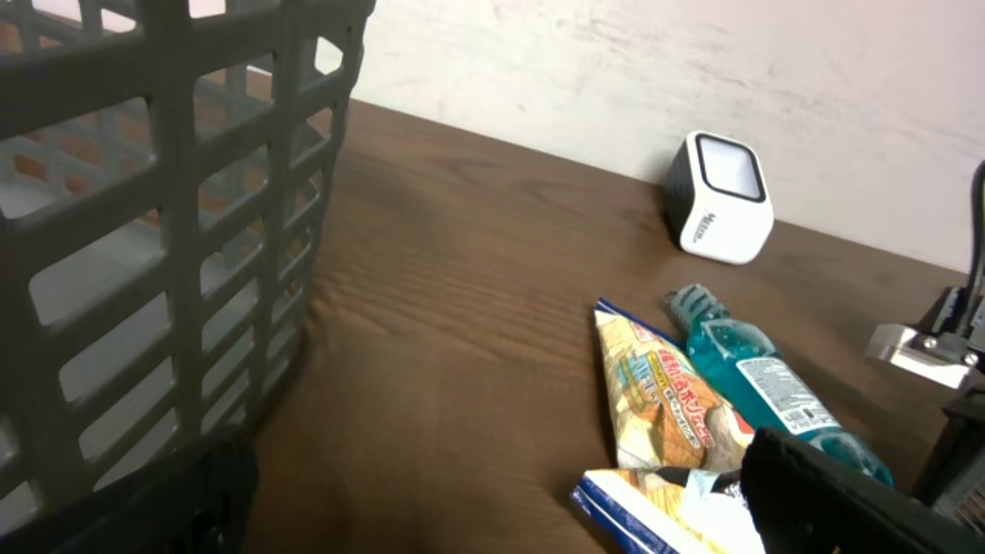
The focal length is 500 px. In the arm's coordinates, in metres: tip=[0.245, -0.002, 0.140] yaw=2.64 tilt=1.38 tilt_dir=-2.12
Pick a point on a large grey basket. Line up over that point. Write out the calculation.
Large grey basket: pixel (170, 160)
Going straight down, the gripper lands: below the image
Gap right in the image ~ -0.076 m
Gap up in the image ~ 0.041 m
Image right, in the arm's axes = (cos(yaw), sin(yaw)) = (cos(2.64), sin(2.64)) = (-0.877, 0.481)
Image up, in the arm's axes = (-sin(yaw), cos(yaw)) = (-0.481, -0.877)
Move = gap right * image right + gap up * image up = -0.076 * (-0.877, 0.481) + 0.041 * (-0.481, -0.877) = (0.047, -0.073) m
New position = tip + move = (0.245, -0.002) + (0.047, -0.073) = (0.292, -0.075) m
Length of the move = sqrt(0.047**2 + (-0.073)**2) = 0.087 m
Lined up before the move (within 0.02 m)? 0.087 >= 0.02, so no
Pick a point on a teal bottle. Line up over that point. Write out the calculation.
Teal bottle: pixel (736, 362)
Going straight down, the gripper lands: below the image
Gap right in the image ~ 0.198 m
Gap up in the image ~ 0.176 m
Image right, in the arm's axes = (cos(yaw), sin(yaw)) = (cos(2.64), sin(2.64)) = (-0.877, 0.481)
Image up, in the arm's axes = (-sin(yaw), cos(yaw)) = (-0.481, -0.877)
Move = gap right * image right + gap up * image up = 0.198 * (-0.877, 0.481) + 0.176 * (-0.481, -0.877) = (-0.258, -0.059) m
New position = tip + move = (0.245, -0.002) + (-0.258, -0.059) = (-0.013, -0.061) m
Length of the move = sqrt((-0.258)**2 + (-0.059)**2) = 0.265 m
Lined up before the move (within 0.02 m)? 0.265 >= 0.02, so no
